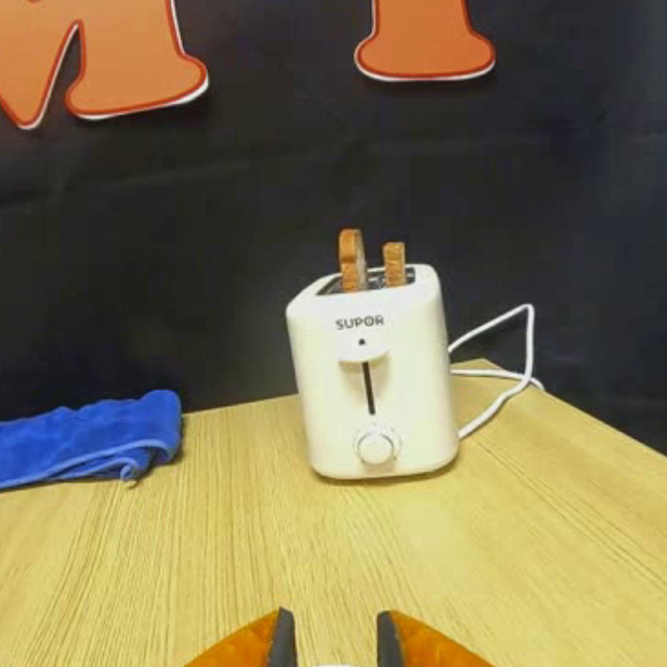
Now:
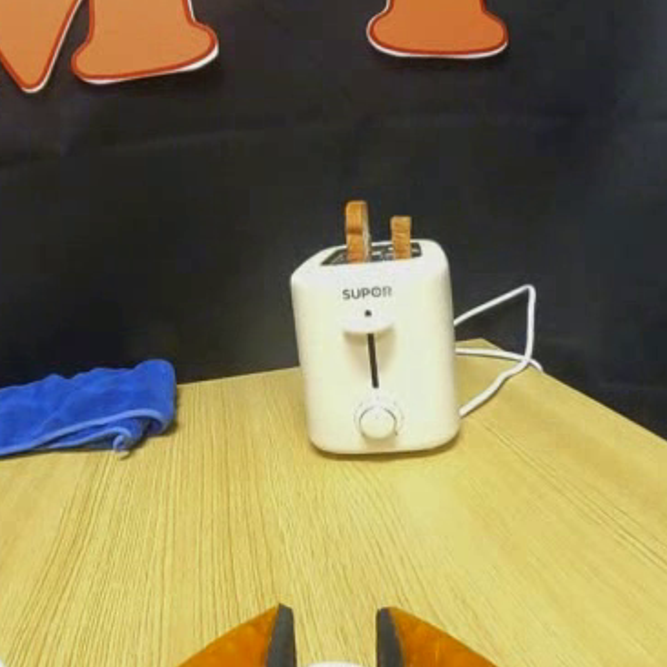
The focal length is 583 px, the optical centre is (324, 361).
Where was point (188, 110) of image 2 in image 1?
[182, 142]
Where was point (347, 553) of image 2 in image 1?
[346, 576]
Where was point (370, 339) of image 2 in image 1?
[365, 367]
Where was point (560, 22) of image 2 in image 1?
[545, 36]
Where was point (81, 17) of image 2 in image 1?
[72, 52]
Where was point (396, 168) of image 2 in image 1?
[389, 193]
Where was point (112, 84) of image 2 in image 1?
[106, 119]
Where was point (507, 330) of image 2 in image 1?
[507, 350]
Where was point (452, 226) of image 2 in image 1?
[447, 249]
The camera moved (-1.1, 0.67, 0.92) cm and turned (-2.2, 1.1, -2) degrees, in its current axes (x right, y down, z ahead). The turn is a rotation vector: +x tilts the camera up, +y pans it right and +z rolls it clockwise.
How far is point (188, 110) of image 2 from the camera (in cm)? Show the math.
Same point in image 1: (182, 142)
Lens distortion: too large to triangulate
Depth ~ 55.1 cm
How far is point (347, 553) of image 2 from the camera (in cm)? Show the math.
Same point in image 1: (346, 576)
Lens distortion: too large to triangulate
Depth ~ 32.1 cm
